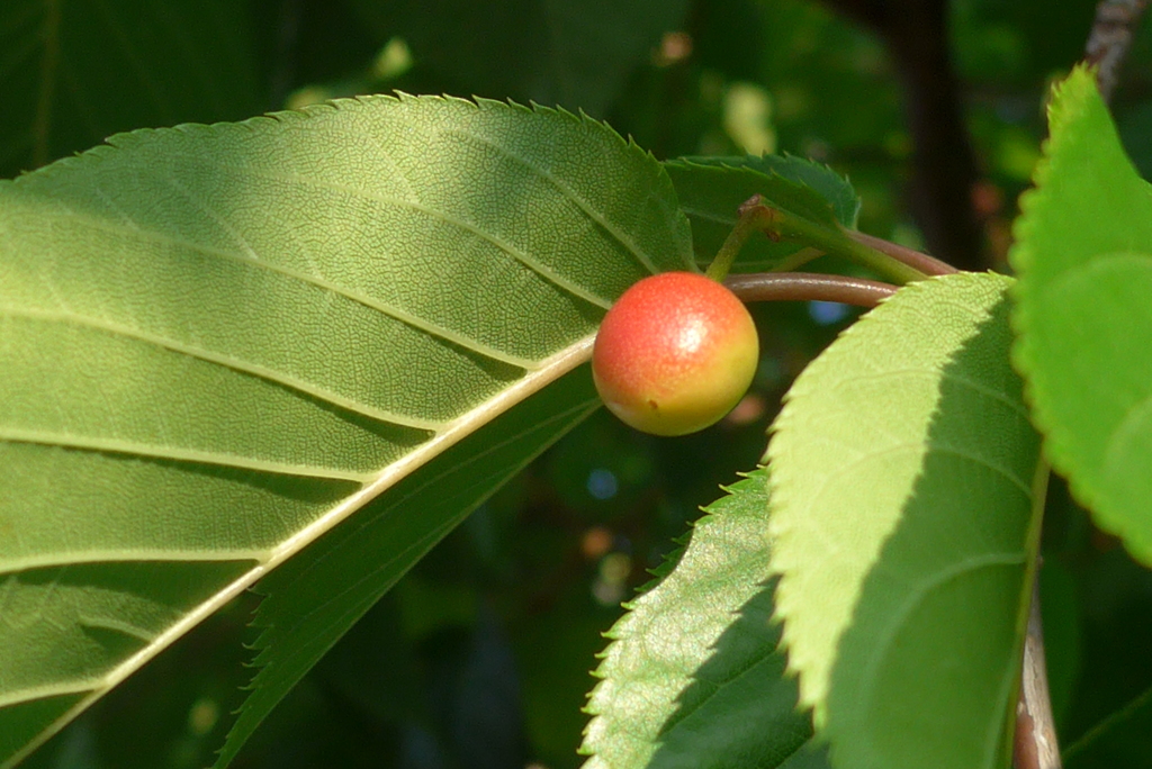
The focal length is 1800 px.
The brown stem located at (809, 289) has a width of 0.2 cm.
The estimated depth of the unripe cherry located at (675, 353) from the camera is 10.3 cm.
